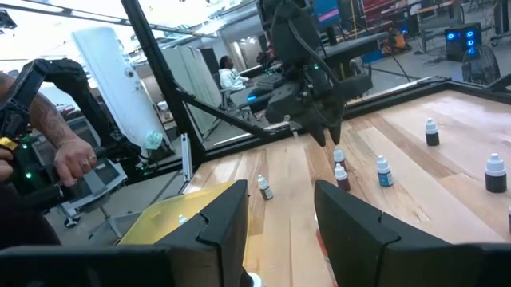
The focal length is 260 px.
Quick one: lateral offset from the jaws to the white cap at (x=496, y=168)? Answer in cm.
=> Right by 28.4 cm.
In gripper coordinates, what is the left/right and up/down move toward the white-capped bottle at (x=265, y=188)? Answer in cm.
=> Right by 0.7 cm and down by 18.7 cm.
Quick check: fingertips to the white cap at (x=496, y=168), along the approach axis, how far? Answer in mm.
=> 188 mm.
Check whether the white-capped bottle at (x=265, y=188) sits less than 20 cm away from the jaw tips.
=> No.
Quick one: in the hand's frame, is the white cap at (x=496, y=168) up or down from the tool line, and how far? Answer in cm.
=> Down by 8.2 cm.
